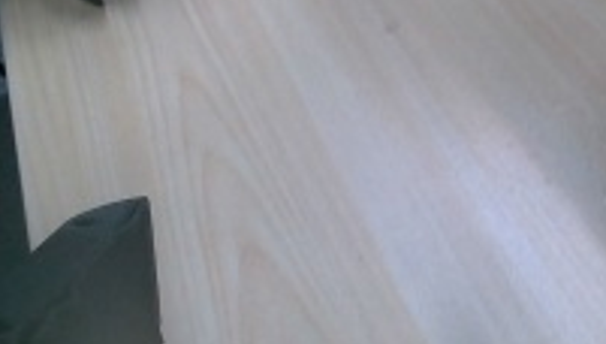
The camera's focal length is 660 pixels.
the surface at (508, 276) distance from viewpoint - 7.1 inches
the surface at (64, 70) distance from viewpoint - 11.1 inches
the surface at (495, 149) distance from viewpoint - 8.0 inches
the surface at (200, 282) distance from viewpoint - 8.2 inches
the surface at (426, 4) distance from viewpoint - 9.7 inches
